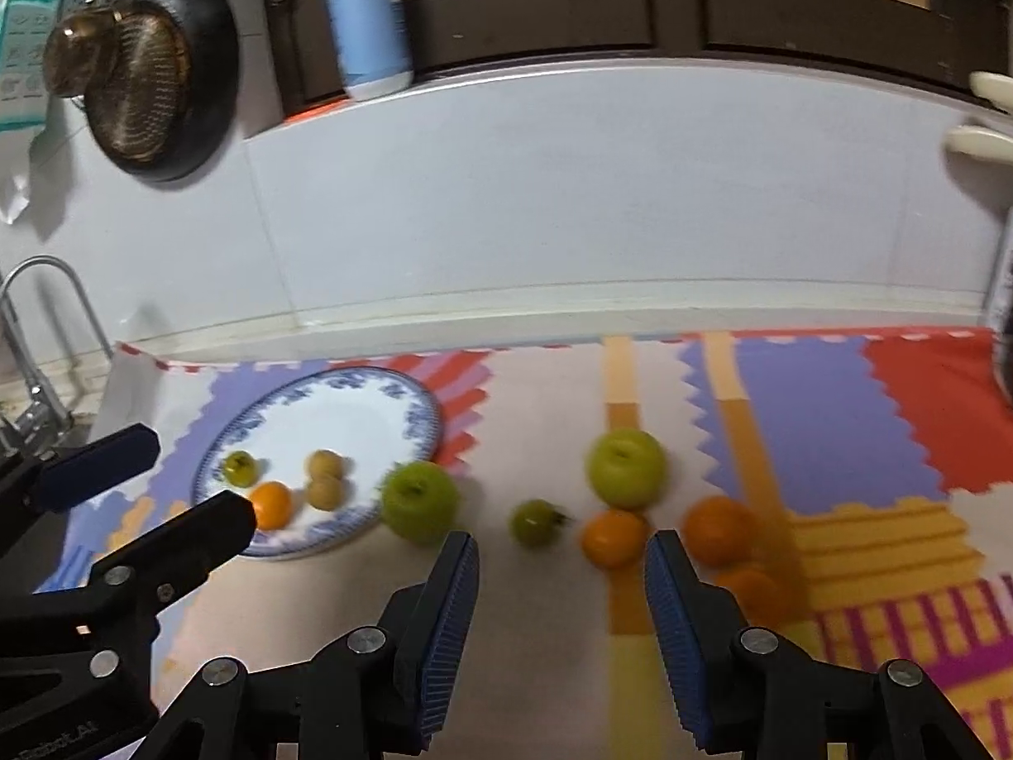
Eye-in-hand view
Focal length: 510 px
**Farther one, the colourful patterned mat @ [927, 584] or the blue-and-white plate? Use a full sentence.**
Between the colourful patterned mat and the blue-and-white plate, the object deeper in the scene is the blue-and-white plate.

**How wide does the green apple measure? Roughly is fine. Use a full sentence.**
The width of the green apple is 2 inches.

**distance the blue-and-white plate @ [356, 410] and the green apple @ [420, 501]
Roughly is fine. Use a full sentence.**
The distance separating the blue-and-white plate and the green apple is roughly 7 inches.

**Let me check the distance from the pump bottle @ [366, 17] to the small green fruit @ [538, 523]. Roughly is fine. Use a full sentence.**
The real-world distance between the pump bottle and the small green fruit is approximately 16 inches.

